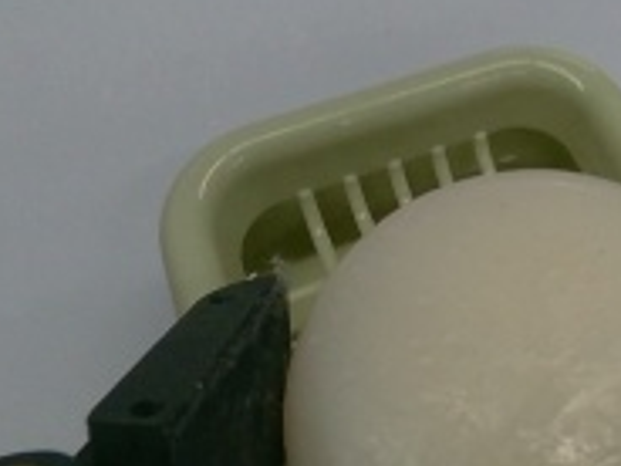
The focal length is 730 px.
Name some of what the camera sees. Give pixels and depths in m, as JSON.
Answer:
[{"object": "egg", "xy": [548, 423], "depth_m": 0.069}, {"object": "slicer", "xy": [251, 187], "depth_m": 0.131}]

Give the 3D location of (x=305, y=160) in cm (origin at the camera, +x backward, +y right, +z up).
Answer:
(-13.2, 0.0, 1.3)

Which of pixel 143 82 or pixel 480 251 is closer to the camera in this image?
pixel 480 251

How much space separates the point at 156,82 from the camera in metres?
0.182

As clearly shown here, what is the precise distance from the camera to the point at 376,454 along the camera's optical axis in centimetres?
7.3

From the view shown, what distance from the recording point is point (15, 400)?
0.147m

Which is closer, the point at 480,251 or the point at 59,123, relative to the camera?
the point at 480,251

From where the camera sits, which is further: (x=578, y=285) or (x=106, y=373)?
(x=106, y=373)

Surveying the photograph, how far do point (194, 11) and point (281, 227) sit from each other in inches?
3.11

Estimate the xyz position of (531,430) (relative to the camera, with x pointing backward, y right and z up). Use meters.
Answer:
(-0.069, 0.022, -0.020)

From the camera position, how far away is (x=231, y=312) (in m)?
0.087

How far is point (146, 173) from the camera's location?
169 mm

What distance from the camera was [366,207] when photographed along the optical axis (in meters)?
0.137

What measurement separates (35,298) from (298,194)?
0.060m

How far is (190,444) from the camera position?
0.228 ft

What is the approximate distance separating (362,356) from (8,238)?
0.360ft

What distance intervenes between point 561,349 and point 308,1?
5.44 inches

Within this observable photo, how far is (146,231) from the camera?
162 mm
